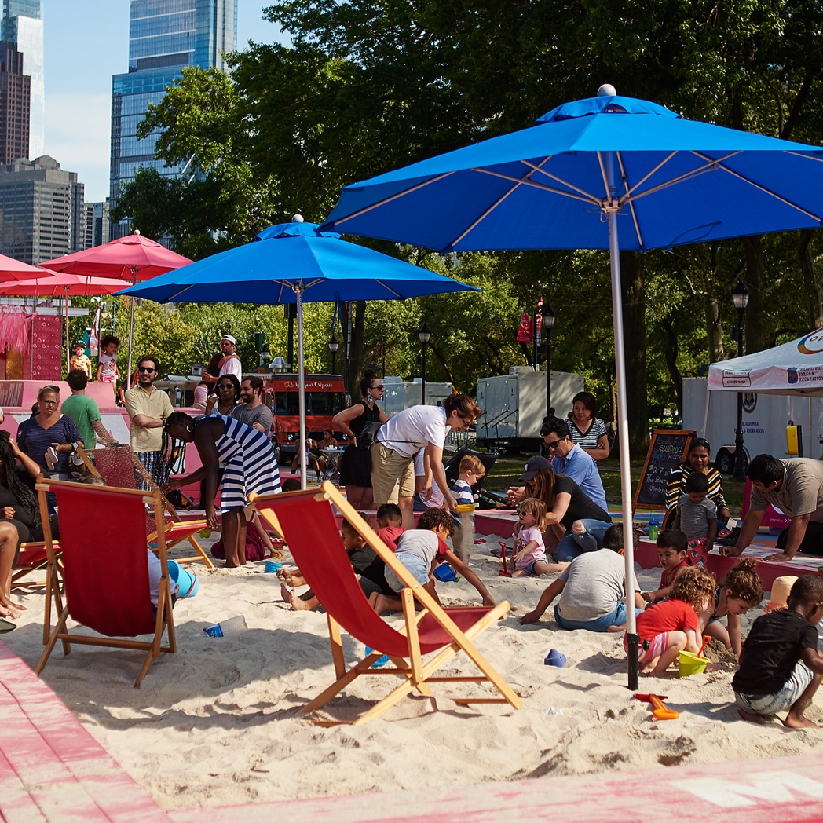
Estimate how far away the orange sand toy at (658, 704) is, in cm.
461.3
